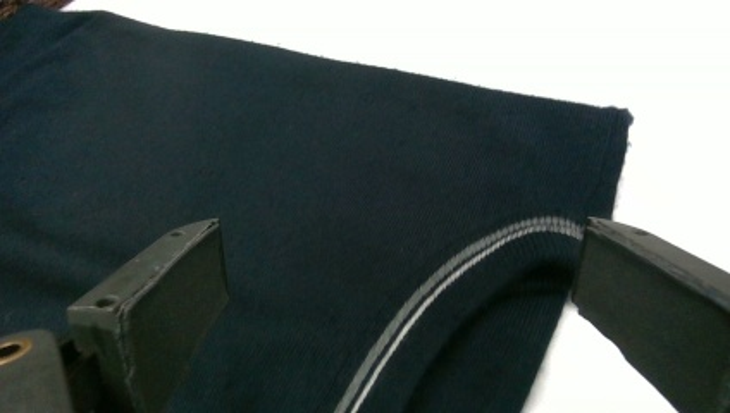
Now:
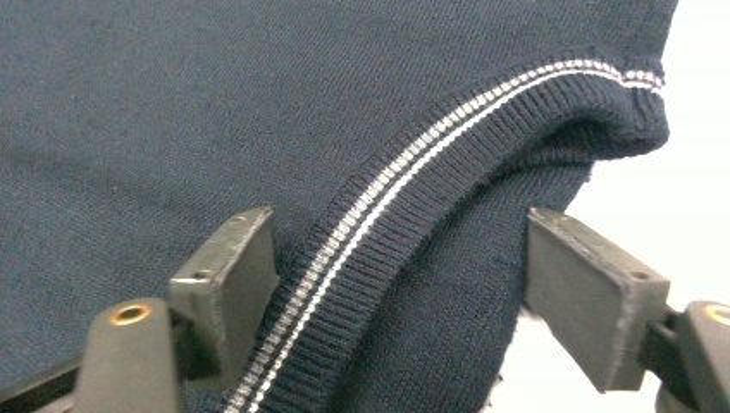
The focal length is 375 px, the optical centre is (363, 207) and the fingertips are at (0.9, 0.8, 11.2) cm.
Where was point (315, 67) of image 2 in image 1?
[365, 212]
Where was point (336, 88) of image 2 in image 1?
[380, 229]
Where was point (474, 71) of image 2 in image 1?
[477, 219]
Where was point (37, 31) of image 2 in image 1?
[172, 178]
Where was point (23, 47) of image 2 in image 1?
[162, 190]
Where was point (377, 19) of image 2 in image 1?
[409, 176]
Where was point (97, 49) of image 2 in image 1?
[213, 191]
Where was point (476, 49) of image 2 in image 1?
[479, 202]
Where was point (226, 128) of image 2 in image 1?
[301, 256]
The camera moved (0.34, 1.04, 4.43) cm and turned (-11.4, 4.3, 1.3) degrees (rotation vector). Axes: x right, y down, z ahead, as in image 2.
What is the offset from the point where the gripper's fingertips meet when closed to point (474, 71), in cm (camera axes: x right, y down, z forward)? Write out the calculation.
Match in image 1: (477, 219)
Lens distortion: small
Without the rotation = (477, 219) rotated by (11.4, -4.3, -1.3) degrees = (448, 142)
Parallax in y = 142 - 71 = 71 px
Pixels from centre = 142 - 207 = -65 px
Depth = (focal length × move down - pixels from centre × move ahead) / parallax = (375 × 1.04 - (-65) × 4.43) / 71 = (390 - (-287.95)) / 71 = 677.95 / 71 = 9.5 cm
Right of the camera = (x - centre x) × depth / focal length = (474 - 363) × 9.5 / 375 = 2.8 cm
Down from the camera = (y - centre y) × depth / focal length = (71 - 207) × 9.5 / 375 = -3.4 cm
From the fingertips = (right, down, depth) - fingertips = (2.8, -3.4, 9.5) - (0.9, 0.8, 11.2) = (1.9, -4.2, -1.7) cm
Would closing now pinch that exact spot? no
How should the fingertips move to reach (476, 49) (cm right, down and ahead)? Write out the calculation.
Match in image 1: (479, 202)
Lens distortion: small
Without the rotation = (479, 202) rotated by (11.4, -4.3, -1.3) degrees = (450, 125)
Parallax in y = 125 - 49 = 76 px
Pixels from centre = 125 - 207 = -82 px
Depth = (focal length × move down - pixels from centre × move ahead) / parallax = (375 × 1.04 - (-82) × 4.43) / 76 = (390 - (-363.26)) / 76 = 753.26 / 76 = 9.9 cm
Right of the camera = (x - centre x) × depth / focal length = (476 - 363) × 9.9 / 375 = 3.0 cm
Down from the camera = (y - centre y) × depth / focal length = (49 - 207) × 9.9 / 375 = -4.2 cm
From the fingertips = (right, down, depth) - fingertips = (3.0, -4.2, 9.9) - (0.9, 0.8, 11.2) = (2.1, -5.0, -1.3) cm
Would closing now pinch that exact spot? no
